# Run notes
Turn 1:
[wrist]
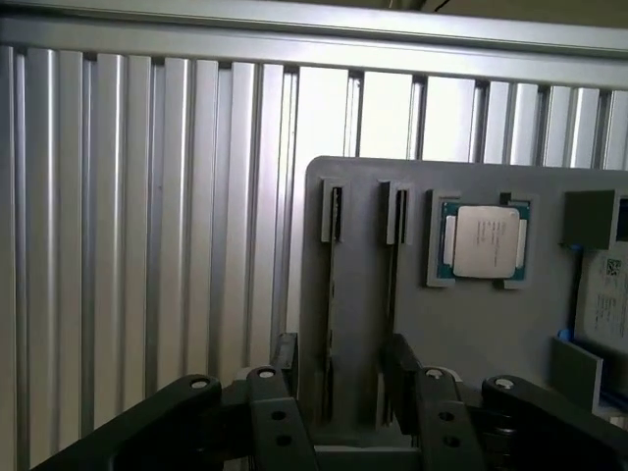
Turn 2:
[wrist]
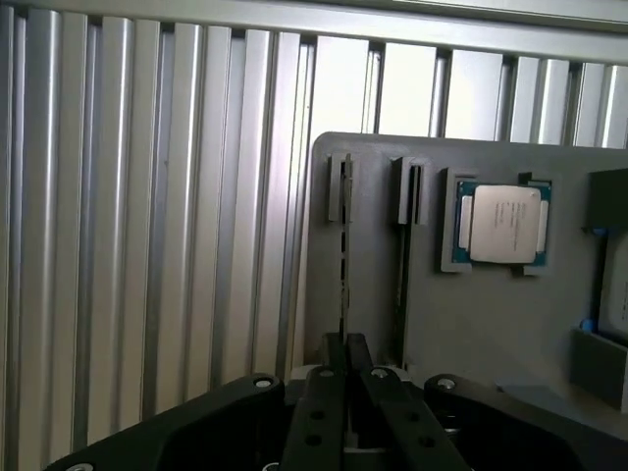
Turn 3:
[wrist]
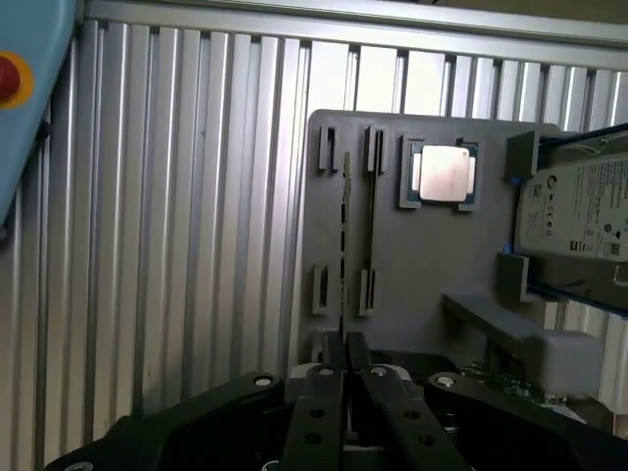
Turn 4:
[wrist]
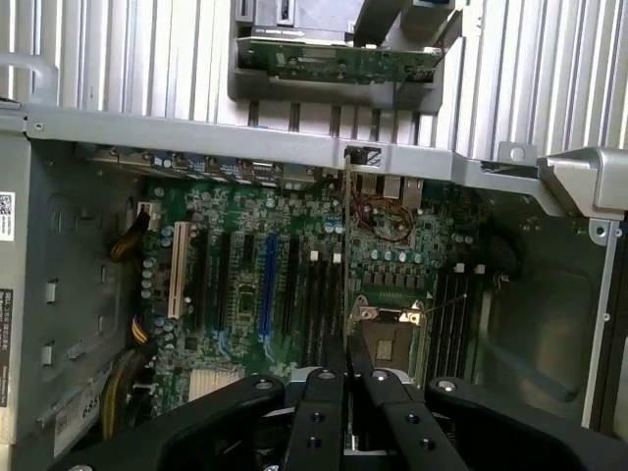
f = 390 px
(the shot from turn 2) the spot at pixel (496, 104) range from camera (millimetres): 230
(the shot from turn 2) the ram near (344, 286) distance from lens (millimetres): 225
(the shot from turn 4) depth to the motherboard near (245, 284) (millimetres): 358
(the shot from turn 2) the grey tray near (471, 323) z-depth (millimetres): 231
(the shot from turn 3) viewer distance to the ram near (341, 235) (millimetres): 315
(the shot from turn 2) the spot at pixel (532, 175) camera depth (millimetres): 216
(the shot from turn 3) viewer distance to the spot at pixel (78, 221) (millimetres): 309
